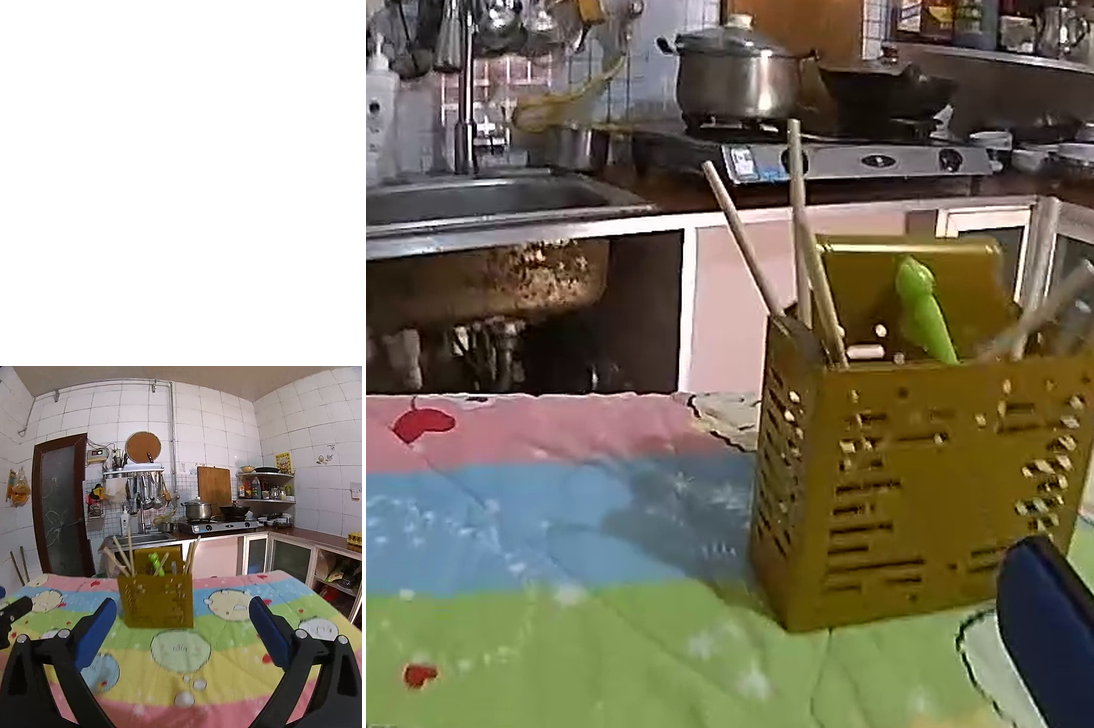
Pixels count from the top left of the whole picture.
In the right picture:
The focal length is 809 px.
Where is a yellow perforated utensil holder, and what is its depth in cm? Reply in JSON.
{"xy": [925, 492], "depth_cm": 33.6}
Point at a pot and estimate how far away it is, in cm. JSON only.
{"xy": [742, 75], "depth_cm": 144.9}
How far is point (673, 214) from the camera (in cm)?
124.6
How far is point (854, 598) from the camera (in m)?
0.348
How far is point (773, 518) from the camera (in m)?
0.370
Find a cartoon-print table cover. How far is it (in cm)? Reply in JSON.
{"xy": [533, 538], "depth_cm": 40.4}
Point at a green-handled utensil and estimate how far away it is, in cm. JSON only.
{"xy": [927, 309], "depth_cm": 37.2}
